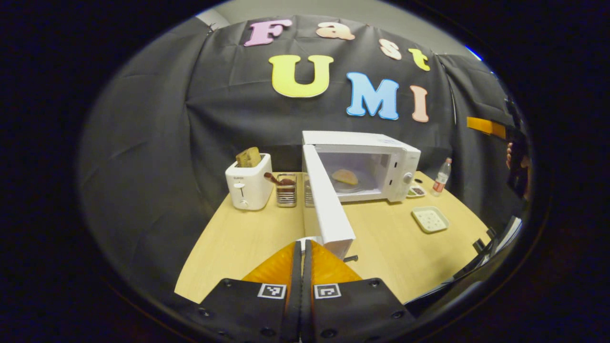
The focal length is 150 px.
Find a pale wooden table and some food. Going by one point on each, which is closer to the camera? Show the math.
Pale wooden table: at (248, 237), depth: about 40.3 cm
Food: at (345, 176), depth: about 61.1 cm
Compare the depths: 40.3 < 61.1
Closer to the camera: pale wooden table
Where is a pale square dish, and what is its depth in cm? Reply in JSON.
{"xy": [431, 219], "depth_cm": 43.7}
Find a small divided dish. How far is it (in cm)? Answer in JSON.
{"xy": [416, 191], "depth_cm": 63.9}
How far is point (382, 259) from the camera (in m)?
0.317
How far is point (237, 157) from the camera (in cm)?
48.9
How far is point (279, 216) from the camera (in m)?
0.515
